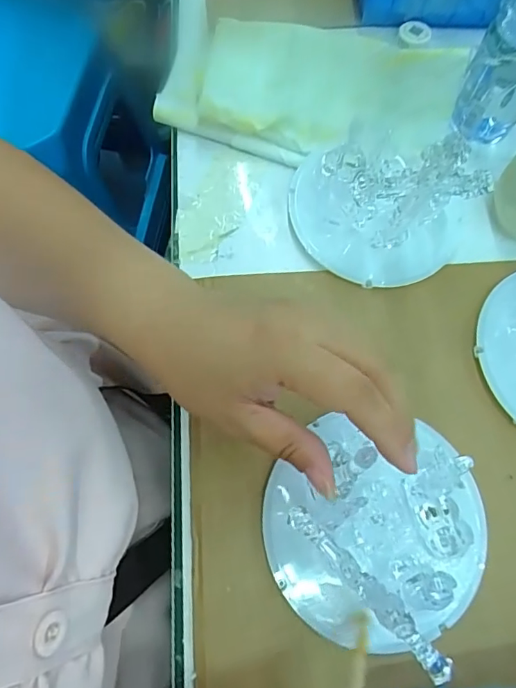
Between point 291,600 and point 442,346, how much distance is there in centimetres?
18.3

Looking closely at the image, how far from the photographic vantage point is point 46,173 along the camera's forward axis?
0.301 m

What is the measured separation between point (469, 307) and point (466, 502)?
0.133 metres

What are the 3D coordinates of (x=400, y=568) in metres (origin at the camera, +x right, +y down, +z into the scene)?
(0.080, 0.124, 0.282)

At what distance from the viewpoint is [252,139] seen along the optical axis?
37.5 cm

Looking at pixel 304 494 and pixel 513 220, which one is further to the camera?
pixel 513 220

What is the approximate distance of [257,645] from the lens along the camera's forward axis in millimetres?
290

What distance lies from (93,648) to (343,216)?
28.7 centimetres

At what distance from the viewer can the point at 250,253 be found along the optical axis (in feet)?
1.183

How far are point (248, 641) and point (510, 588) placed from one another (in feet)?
0.513

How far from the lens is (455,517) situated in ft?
0.947

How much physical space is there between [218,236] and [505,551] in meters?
0.281

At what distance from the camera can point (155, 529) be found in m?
0.352

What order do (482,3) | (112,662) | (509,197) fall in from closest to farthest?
(112,662) < (509,197) < (482,3)

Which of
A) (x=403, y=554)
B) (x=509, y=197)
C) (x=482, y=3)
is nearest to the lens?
(x=403, y=554)

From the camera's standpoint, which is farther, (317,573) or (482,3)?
(482,3)

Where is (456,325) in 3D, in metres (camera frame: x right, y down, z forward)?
(0.139, -0.013, 0.339)

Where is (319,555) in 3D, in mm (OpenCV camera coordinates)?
(35, 119, 288)

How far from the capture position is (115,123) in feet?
3.652

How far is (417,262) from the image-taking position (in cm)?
35.0

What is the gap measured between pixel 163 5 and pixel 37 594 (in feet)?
3.784

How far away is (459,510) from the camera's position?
0.949 ft

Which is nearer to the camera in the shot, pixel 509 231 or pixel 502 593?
pixel 502 593
